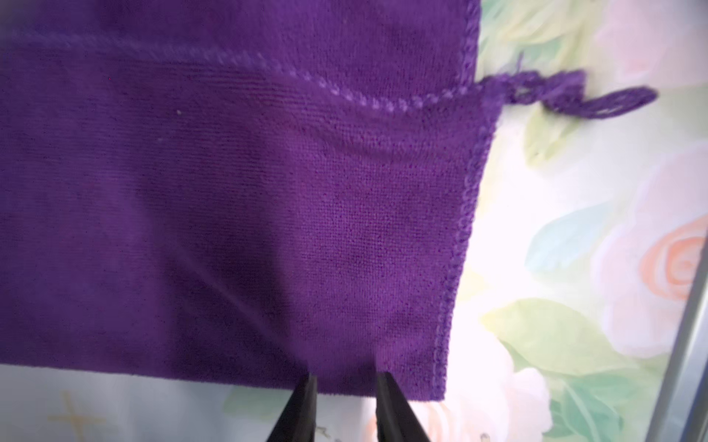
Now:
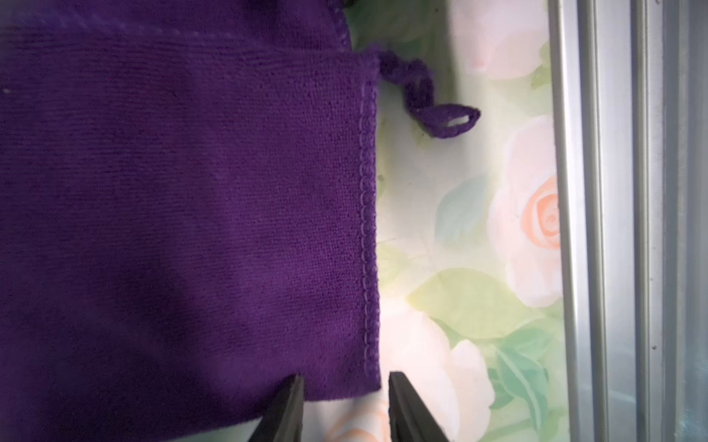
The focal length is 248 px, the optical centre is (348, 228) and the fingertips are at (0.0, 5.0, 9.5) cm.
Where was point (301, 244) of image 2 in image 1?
[386, 269]
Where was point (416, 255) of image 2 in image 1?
[498, 277]
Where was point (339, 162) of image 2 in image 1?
[439, 197]
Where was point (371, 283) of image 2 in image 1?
[448, 308]
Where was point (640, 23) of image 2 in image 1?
out of view
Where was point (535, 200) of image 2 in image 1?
[669, 241]
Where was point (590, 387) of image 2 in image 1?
out of view
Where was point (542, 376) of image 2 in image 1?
[616, 423]
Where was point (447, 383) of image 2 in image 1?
[502, 401]
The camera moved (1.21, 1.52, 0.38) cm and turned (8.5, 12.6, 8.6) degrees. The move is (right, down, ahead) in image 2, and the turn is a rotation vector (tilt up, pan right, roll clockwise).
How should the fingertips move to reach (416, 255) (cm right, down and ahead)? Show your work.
Same point in image 1: (498, 277)
Lens distortion: small
Without the rotation = (498, 277) rotated by (-8.5, -12.6, -8.6) degrees = (443, 292)
Disparity in y = 292 − 255 = 37 px
Pixels from centre = 292 − 228 = 64 px
Depth = (focal length × move down − pixels from centre × move ahead) ÷ disparity = (248 × 1.52 − 64 × 0.38) ÷ 37 = (376.96 − 24.32) ÷ 37 = 352.64 ÷ 37 = 9.5 cm
Right of the camera = (x − centre x) × depth ÷ focal length = (416 − 348) × 9.5 ÷ 248 = 2.6 cm
Down from the camera = (y − centre y) × depth ÷ focal length = (255 − 228) × 9.5 ÷ 248 = 1.0 cm
Offset = (right, down, depth) − fingertips = (2.6, 1.0, 9.5) − (0.0, 5.0, 9.5) = (2.6, -4.0, 0.0) cm
Is that point where the fingertips would close? no
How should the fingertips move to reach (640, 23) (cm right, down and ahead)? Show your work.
Same point in image 1: out of view, so can't triangulate
Estimated depth ≈ 11.0 cm
Right of the camera ≈ 12.9 cm
Down from the camera ≈ -8.6 cm
Offset = (right, down, depth) − fingertips = (12.9, -8.6, 11.0) − (0.0, 5.0, 9.5) = (12.9, -13.6, 1.5) cm
Is that point where the fingertips would close? no
